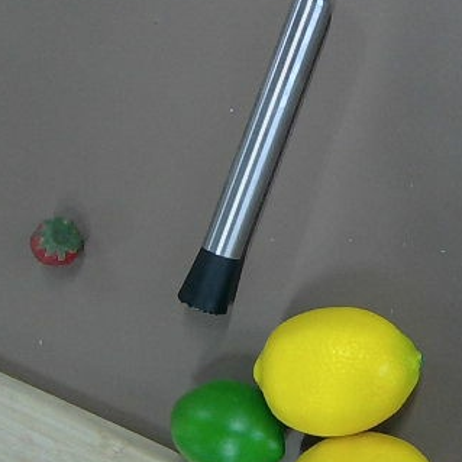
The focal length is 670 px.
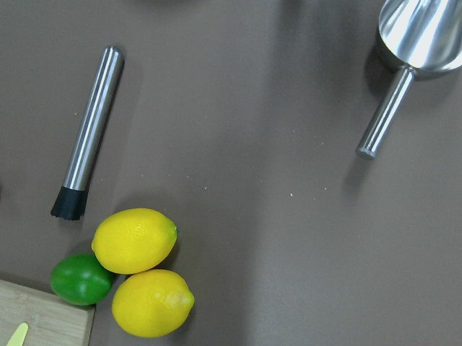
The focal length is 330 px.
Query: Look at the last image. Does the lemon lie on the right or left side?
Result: left
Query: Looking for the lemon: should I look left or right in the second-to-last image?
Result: right
